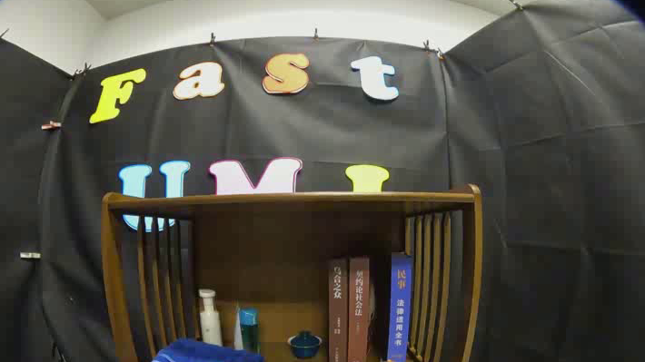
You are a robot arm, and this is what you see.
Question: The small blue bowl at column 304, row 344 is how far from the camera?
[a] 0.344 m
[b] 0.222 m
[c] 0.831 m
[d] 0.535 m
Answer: [d]

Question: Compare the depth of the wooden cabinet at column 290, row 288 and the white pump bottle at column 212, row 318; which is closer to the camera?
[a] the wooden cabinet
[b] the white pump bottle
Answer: [b]

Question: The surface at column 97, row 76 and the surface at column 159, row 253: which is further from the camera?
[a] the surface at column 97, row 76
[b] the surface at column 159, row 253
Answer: [a]

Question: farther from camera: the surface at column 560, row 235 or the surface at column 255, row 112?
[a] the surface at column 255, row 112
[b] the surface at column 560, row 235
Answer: [a]

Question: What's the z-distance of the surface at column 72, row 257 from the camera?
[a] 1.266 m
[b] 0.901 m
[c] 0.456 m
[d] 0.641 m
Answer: [b]

